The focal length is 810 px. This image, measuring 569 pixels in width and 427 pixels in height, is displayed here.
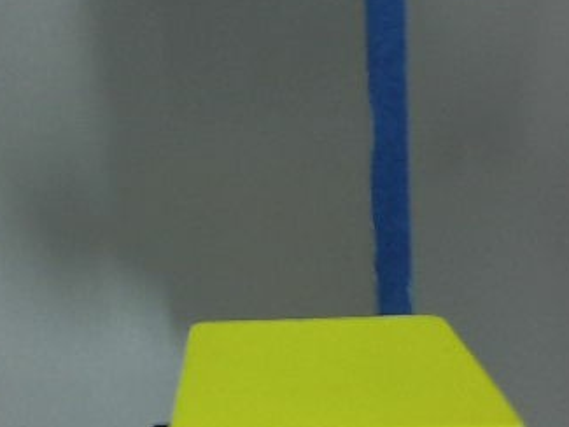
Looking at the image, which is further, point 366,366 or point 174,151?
point 174,151

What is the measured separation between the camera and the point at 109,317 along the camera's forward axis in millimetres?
212

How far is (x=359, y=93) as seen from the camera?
205 millimetres

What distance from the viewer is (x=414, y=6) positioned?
20.2 cm

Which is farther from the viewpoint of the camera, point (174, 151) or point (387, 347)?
point (174, 151)

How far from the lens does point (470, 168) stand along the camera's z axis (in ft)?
0.691

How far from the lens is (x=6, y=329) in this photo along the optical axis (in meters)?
0.210

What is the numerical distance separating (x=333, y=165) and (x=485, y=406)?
9.7 cm

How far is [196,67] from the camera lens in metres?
0.201

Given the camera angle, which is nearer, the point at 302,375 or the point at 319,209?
the point at 302,375

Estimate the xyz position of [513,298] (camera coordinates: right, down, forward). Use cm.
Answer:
(6.0, 2.2, 21.8)

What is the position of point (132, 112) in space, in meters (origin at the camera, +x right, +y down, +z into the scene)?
(-0.038, -0.025, 0.202)

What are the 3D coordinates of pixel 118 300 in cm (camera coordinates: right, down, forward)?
(-4.3, 2.2, 21.1)

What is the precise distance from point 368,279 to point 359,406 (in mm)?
94

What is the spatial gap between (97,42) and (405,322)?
0.339ft

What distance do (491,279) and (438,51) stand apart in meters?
0.061

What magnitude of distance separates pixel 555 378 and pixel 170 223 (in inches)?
4.38

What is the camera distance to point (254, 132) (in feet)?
0.673

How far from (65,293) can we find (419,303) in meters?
0.092

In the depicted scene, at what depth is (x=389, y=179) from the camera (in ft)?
0.687

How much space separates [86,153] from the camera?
20.4cm
